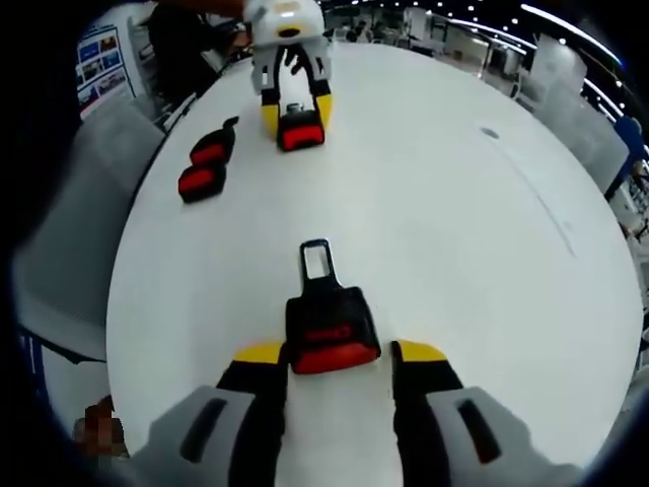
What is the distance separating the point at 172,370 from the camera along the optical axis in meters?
0.112

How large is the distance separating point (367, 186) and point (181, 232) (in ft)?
0.625

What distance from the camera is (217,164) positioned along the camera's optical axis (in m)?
0.193

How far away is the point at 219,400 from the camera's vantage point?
2.00 inches

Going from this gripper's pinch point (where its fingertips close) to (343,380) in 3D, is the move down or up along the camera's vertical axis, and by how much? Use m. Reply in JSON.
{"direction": "down", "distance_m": 0.020}

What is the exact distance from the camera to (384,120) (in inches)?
10.38

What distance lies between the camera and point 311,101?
31.0cm

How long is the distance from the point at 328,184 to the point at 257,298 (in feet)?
0.396

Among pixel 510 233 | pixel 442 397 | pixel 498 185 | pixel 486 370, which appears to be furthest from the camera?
pixel 498 185

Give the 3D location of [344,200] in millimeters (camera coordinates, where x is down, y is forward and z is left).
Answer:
(-43, 185, -11)

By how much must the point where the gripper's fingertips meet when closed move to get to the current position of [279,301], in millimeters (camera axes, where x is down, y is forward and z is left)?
(-26, 16, 40)

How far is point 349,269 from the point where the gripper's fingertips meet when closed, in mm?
55

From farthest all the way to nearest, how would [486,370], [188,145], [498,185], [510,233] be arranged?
[188,145]
[498,185]
[510,233]
[486,370]

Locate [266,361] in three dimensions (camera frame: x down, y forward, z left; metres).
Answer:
(0.050, 0.082, 0.029)

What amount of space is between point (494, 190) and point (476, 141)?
0.116 m

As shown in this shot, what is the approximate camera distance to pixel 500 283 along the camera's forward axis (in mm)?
138

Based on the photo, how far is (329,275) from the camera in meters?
0.144

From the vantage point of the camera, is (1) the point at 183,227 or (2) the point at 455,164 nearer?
(1) the point at 183,227

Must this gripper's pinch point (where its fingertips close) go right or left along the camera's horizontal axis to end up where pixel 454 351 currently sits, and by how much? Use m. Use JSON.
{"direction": "right", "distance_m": 0.081}

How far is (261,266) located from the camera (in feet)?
0.510

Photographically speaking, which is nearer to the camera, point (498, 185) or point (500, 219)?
point (500, 219)

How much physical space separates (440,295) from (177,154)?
1.323ft

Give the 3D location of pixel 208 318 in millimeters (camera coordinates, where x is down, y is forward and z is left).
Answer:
(51, 135, 92)

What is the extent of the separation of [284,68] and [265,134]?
1.709 feet

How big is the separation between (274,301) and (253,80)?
249 mm

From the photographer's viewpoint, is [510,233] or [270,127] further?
[270,127]

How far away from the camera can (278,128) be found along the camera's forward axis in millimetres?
220
